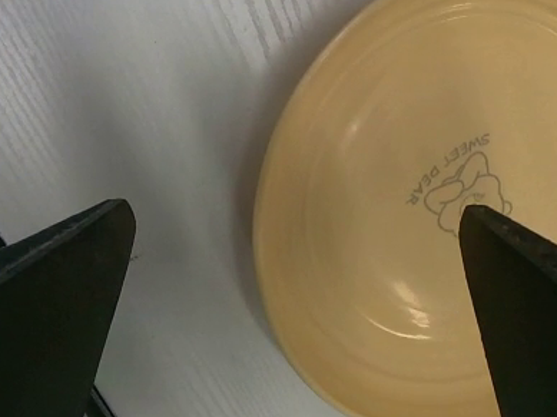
How far forward along the gripper's axis does the yellow plate seen at column 511, row 83 sit relative to the gripper's fingertips in millimeters? 86
Is the yellow plate seen at column 511, row 83 right of the gripper or left of it? right
